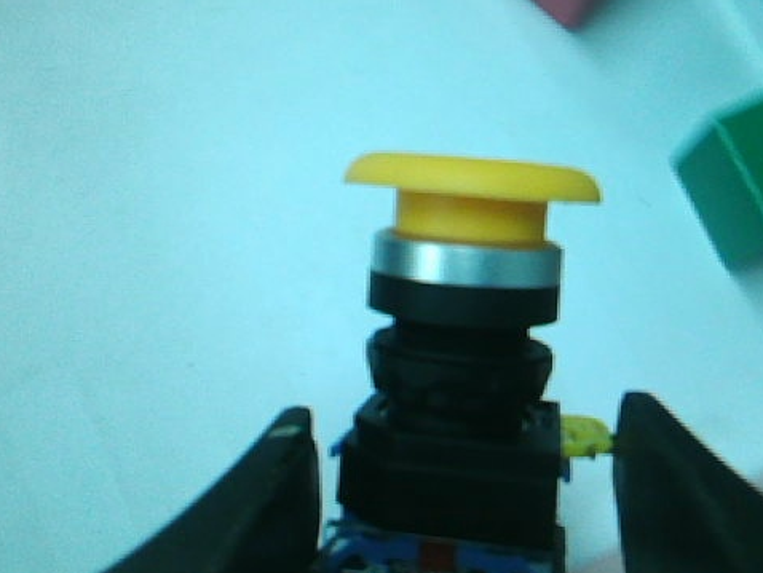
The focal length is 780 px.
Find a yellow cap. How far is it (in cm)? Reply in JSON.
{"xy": [486, 201], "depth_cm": 10.4}
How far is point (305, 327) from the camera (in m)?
0.309
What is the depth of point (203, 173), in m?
0.319
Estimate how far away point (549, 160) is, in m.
0.331
